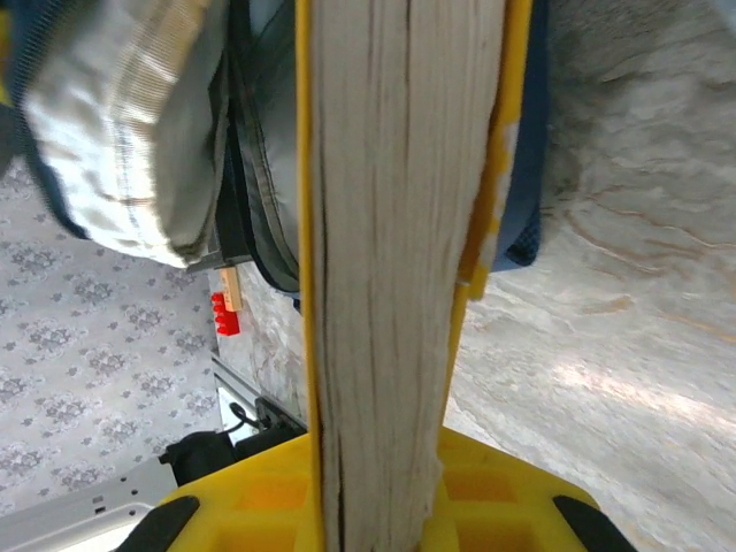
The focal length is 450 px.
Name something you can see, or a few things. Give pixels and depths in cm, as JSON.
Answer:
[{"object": "small red brick", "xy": [224, 314], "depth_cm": 63.8}]

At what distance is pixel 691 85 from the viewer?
0.560 feet

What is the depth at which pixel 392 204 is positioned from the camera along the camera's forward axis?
0.050 metres

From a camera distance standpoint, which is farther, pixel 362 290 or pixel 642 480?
pixel 642 480

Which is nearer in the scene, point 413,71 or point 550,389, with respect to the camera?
point 413,71

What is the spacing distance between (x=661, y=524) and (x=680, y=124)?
181 millimetres

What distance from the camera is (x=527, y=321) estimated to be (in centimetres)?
25.1

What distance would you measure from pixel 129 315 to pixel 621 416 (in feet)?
2.328

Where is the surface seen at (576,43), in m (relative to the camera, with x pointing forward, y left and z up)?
(0.202, -0.094, 0.106)

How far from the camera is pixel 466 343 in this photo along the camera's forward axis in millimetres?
292

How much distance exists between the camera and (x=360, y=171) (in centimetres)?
4.8

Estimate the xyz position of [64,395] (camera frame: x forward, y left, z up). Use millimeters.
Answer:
(670, 460, -180)

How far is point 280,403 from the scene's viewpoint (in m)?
0.580

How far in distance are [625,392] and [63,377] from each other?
29.32 inches

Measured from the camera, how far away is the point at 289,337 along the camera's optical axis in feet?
1.701

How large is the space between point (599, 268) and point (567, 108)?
77mm

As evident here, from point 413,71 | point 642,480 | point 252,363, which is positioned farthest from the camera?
point 252,363

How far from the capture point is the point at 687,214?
179 mm
